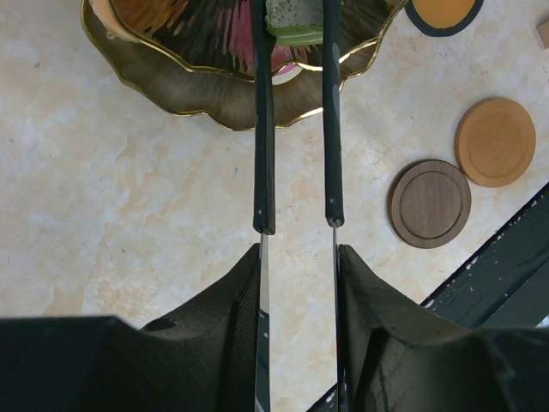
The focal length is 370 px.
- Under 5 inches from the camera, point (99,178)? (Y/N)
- N
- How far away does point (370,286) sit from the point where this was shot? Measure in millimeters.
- approximately 99 millimeters
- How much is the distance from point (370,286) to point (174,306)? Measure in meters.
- approximately 0.286 meters
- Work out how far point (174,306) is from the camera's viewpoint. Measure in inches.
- approximately 13.8 inches
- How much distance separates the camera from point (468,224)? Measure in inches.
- approximately 14.7 inches
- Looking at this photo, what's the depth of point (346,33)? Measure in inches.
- approximately 8.0 inches
